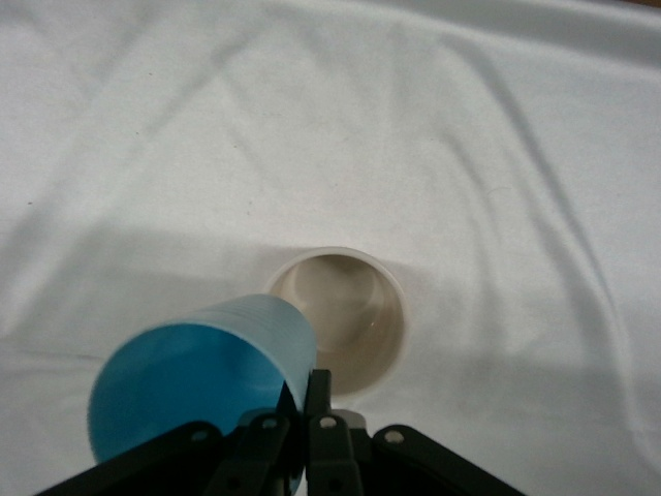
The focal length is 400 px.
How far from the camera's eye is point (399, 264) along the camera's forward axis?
0.323m

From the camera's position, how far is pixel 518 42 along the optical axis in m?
0.313

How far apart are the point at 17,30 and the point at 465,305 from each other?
1.363 ft

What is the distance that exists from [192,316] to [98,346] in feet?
0.724

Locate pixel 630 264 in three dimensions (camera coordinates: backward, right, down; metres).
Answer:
(-0.323, 0.242, 0.009)

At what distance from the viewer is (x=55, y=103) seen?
0.315m

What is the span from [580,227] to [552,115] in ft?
0.306

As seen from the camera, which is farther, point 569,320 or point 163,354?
point 569,320

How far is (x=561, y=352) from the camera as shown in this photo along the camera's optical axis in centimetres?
32.7

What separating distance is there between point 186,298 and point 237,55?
19.7cm

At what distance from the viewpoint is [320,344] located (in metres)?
0.323

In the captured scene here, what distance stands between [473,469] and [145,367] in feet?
0.477

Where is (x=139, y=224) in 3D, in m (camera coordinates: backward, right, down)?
(-0.321, -0.156, -0.022)

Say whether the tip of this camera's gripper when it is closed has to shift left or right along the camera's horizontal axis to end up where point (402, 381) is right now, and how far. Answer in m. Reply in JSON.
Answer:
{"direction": "right", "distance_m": 0.067}

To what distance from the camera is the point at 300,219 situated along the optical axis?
1.052ft

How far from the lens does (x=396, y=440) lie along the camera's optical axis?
0.108 meters

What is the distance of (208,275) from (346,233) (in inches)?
4.59

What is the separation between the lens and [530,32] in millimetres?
312

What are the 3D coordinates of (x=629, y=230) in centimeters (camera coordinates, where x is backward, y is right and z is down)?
(-32.2, 24.0, -1.7)

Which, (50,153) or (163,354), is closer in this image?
(163,354)

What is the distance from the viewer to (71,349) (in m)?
0.326

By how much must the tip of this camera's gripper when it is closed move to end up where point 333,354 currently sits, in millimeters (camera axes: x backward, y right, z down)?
(-156, 10, 20)

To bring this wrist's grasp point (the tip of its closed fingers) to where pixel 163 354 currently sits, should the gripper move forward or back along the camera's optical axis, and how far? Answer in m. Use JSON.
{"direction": "forward", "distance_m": 0.028}

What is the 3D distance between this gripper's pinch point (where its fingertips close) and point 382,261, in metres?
0.175

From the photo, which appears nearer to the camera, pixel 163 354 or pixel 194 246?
pixel 163 354
